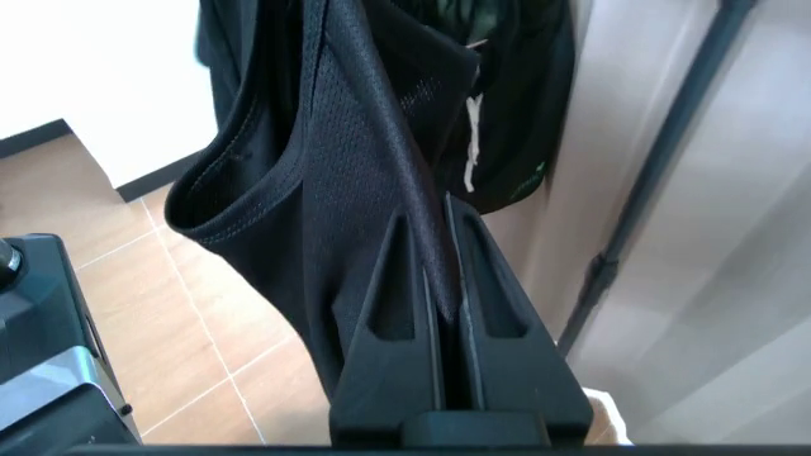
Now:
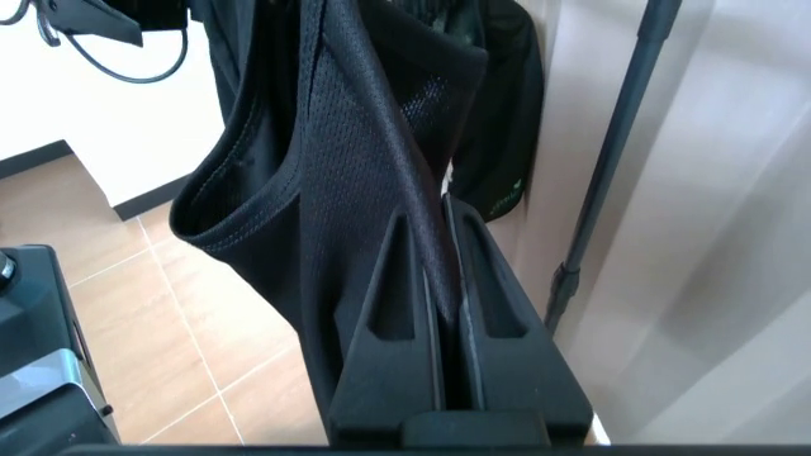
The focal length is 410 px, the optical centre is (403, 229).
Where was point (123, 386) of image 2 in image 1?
[133, 371]
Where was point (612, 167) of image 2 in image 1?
[666, 154]
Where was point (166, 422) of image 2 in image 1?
[178, 406]
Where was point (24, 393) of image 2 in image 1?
[41, 393]
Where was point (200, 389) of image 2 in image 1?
[211, 373]
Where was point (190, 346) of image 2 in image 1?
[199, 330]
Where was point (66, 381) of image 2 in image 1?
[83, 382]
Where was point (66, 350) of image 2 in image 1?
[80, 347]
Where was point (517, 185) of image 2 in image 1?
[540, 167]
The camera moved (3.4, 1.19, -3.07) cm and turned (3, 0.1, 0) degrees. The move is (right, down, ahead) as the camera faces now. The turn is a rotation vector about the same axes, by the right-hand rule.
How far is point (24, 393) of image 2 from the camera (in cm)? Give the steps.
In image 1: (41, 393)
Lens distortion: small
Corrected for the turn = (41, 393) rotated by (-3, -0.1, 0) degrees = (31, 419)
Disparity in y = 419 - 393 = 26 px
Pixels from centre = 419 - 229 = 190 px
Depth = (focal length * move down - pixels from centre * move ahead) / disparity = (410 * 1.19 - 190 * (-3.07)) / 26 = (487.9 - (-583.3)) / 26 = 1071.2 / 26 = 41.2 cm
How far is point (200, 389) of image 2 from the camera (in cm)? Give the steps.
In image 1: (211, 373)
Lens distortion: small
Corrected for the turn = (211, 373) rotated by (-3, -0.1, 0) degrees = (206, 398)
Disparity in y = 398 - 389 = 9 px, too small to triangulate
Estimated depth ≈ 131.1 cm
